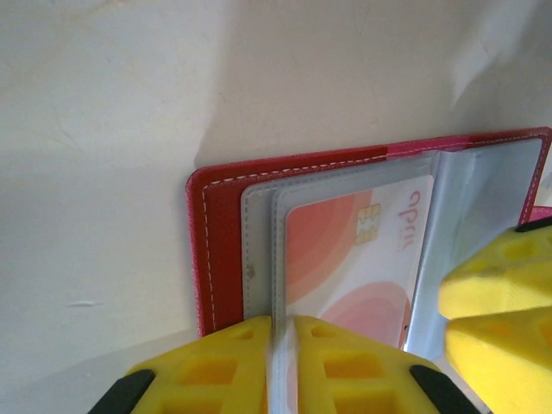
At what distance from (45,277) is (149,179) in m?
0.027

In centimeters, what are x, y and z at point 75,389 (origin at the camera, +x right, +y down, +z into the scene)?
(-4.6, 4.2, 7.7)

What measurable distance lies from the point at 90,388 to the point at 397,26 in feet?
0.385

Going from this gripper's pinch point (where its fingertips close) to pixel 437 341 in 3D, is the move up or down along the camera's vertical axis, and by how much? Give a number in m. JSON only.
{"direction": "down", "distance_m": 0.023}

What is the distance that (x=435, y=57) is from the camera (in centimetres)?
9.9

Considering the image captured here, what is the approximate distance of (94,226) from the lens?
6.7cm

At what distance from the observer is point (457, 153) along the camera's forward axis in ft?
0.358

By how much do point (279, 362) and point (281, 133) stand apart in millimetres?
66

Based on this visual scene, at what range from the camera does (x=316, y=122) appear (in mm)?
85

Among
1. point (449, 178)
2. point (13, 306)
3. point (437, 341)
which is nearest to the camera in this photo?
point (13, 306)

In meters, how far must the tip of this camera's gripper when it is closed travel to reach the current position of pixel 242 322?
0.014

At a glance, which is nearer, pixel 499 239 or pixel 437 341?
pixel 499 239

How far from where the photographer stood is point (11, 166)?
0.056 metres

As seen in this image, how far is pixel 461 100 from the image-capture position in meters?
0.113

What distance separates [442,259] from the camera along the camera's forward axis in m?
0.126

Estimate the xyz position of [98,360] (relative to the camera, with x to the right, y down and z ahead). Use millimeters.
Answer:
(-41, 35, 77)

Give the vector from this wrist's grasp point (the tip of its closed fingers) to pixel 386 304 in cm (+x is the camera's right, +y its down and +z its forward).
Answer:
(3.6, -0.1, 2.3)

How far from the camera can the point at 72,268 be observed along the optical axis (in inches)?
2.64

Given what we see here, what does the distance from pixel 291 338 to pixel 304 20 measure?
0.269 ft

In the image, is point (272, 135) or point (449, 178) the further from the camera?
point (449, 178)

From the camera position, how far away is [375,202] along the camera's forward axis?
0.096m

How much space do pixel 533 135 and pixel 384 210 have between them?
3.67 inches

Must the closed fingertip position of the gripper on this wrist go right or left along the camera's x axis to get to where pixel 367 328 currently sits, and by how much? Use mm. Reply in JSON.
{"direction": "right", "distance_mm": 30}

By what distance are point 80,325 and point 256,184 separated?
49 millimetres

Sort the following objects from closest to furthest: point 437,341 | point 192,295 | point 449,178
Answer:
point 192,295 → point 449,178 → point 437,341

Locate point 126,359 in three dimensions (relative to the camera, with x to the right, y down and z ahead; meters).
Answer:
(-0.036, 0.037, 0.081)

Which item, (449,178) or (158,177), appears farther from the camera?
(449,178)
